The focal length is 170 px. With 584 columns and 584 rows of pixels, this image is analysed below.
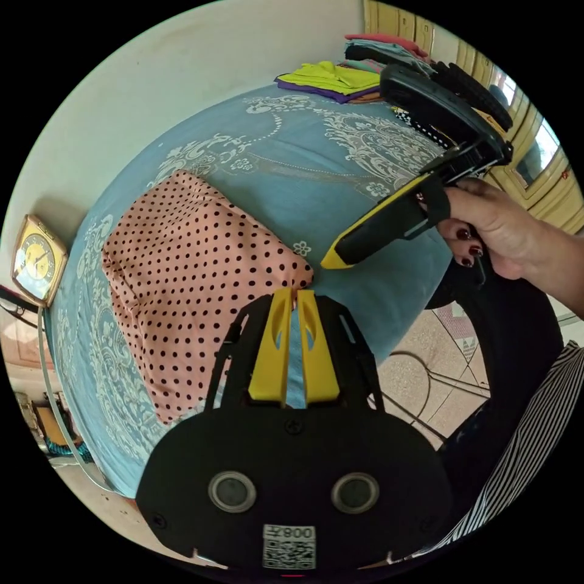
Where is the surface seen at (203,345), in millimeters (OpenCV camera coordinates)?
(-117, 62, 199)

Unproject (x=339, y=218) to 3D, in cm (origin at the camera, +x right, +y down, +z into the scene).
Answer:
(7.3, -12.6, 24.9)

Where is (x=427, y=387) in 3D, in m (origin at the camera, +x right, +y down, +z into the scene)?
(0.813, 0.550, 0.755)

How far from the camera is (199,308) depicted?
0.700 feet

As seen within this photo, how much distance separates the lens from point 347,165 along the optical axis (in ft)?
0.907

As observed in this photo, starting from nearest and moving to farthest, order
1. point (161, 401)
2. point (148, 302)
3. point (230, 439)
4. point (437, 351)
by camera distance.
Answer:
point (230, 439), point (161, 401), point (148, 302), point (437, 351)

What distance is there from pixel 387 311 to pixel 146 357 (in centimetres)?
34.4

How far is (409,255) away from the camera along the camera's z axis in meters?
0.223

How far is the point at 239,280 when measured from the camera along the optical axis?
21.7 cm

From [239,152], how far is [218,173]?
8.5 centimetres

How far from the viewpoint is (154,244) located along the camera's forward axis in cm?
24.1

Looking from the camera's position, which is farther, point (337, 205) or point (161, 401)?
point (337, 205)

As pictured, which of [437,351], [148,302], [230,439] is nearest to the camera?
[230,439]

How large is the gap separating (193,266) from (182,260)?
0.026 meters

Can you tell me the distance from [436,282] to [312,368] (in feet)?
0.888

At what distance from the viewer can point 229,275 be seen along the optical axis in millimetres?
221

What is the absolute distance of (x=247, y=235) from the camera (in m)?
0.226

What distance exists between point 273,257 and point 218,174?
26.8 cm

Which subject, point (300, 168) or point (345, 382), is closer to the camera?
point (345, 382)

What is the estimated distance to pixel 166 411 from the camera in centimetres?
16.9

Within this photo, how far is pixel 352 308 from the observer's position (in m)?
0.213

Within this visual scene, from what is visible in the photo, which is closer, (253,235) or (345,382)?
(345,382)

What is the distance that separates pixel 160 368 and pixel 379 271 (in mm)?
335
